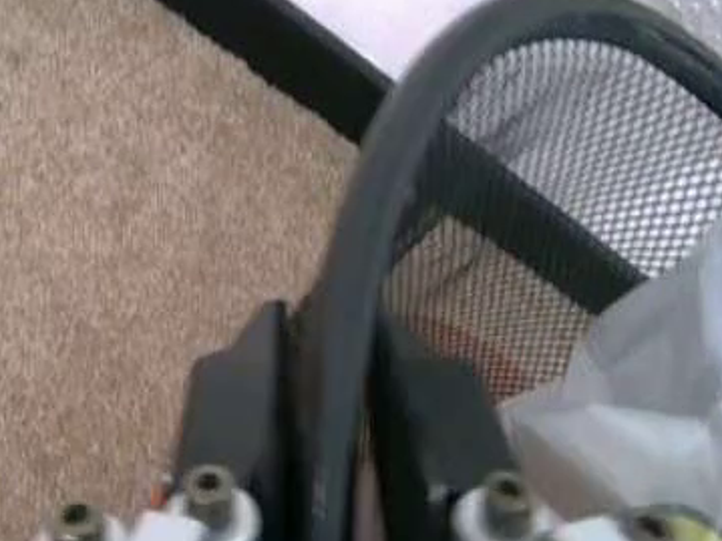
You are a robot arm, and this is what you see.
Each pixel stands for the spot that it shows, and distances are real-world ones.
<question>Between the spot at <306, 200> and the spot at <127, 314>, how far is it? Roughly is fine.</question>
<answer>0.15 m</answer>
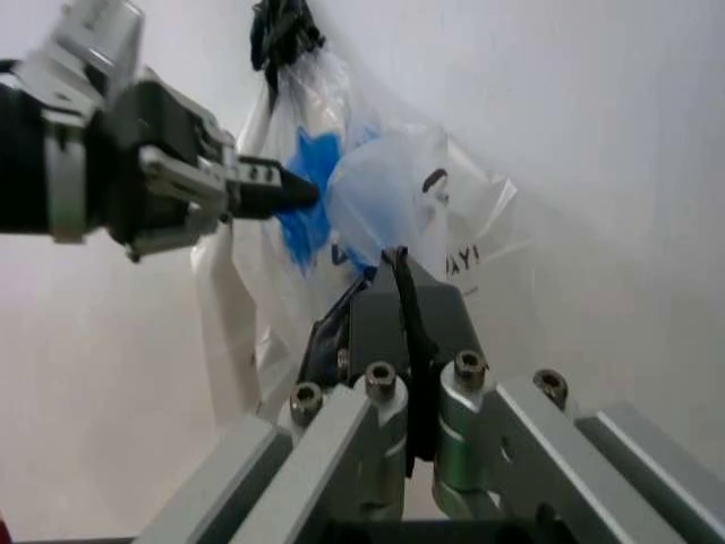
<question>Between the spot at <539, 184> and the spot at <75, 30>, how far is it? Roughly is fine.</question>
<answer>0.42 m</answer>
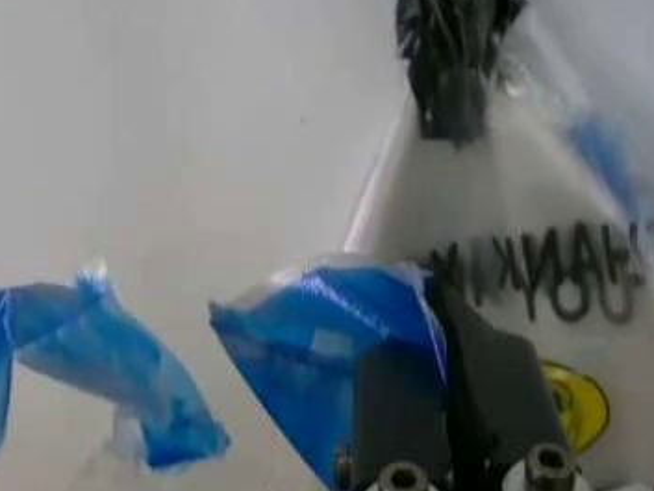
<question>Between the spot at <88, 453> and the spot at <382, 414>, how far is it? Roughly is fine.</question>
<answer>0.64 m</answer>
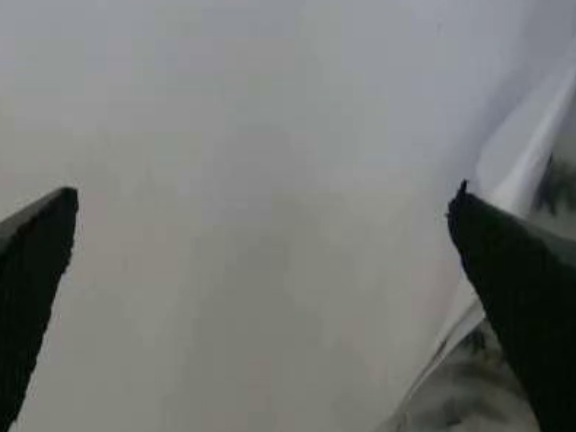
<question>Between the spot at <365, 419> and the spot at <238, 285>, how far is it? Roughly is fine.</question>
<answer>0.18 m</answer>
